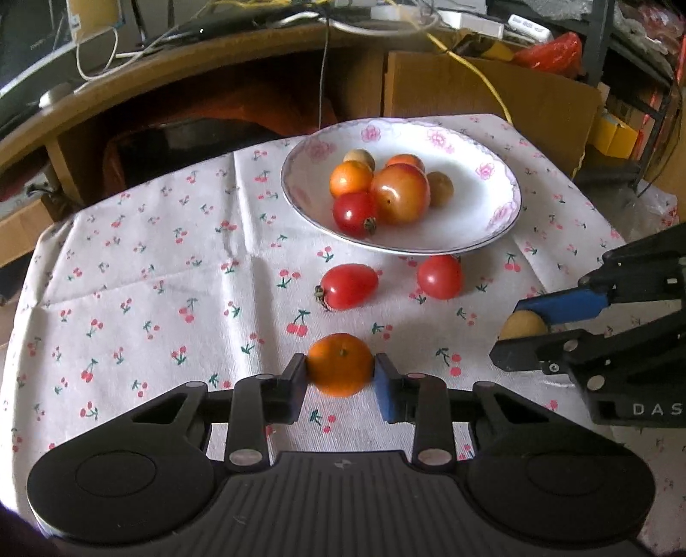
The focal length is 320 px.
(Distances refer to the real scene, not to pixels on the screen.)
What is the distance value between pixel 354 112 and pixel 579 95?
391mm

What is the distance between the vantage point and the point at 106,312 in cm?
18.8

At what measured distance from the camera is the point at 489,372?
162mm

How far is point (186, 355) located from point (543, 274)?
245mm

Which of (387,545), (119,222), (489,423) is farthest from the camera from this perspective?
(119,222)

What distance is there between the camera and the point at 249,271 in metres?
0.206

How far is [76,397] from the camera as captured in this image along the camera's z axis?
0.147 metres

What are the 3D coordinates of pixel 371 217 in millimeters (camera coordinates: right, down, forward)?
(18, -43, 192)

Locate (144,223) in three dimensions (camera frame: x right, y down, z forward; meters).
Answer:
(-0.176, -0.058, 0.244)

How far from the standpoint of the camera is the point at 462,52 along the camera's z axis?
29.5cm

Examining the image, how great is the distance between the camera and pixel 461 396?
3.56 inches

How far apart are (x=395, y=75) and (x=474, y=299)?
0.267 m

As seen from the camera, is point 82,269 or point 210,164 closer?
point 82,269

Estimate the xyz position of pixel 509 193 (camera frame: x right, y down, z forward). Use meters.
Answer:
(0.126, -0.071, 0.210)

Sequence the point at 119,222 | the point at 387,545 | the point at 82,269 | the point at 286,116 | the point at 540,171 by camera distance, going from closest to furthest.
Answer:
the point at 387,545 < the point at 82,269 < the point at 119,222 < the point at 540,171 < the point at 286,116

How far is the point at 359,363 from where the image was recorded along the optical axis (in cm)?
14.3

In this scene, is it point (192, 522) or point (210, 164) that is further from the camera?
point (210, 164)

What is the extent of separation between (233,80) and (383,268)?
35.2 cm

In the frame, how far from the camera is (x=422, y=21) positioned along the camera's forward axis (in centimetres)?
35.0

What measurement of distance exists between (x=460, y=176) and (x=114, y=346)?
29.9 cm

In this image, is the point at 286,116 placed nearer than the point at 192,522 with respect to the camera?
No

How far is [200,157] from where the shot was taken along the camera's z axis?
374 mm

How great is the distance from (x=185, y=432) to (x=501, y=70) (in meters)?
0.467
